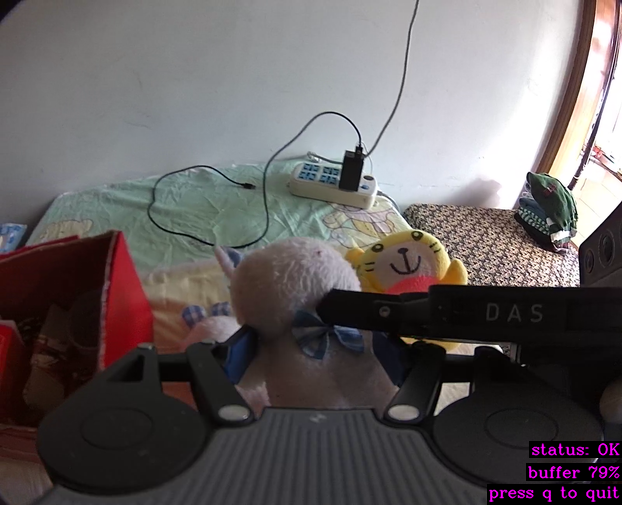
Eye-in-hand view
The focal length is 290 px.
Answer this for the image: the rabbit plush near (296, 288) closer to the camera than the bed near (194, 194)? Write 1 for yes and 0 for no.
1
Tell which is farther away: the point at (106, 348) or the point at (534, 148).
The point at (534, 148)
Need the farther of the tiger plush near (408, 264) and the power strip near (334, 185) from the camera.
The power strip
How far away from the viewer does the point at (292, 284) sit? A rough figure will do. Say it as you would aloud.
Twelve centimetres
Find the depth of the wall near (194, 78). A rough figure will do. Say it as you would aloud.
Forty-five centimetres
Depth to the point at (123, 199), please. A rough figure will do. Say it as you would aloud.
Forty-seven centimetres
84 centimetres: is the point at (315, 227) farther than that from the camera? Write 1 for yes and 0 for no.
0
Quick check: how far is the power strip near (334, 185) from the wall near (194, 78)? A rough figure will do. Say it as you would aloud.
Thirty-six centimetres
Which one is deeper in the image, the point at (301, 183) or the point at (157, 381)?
The point at (301, 183)
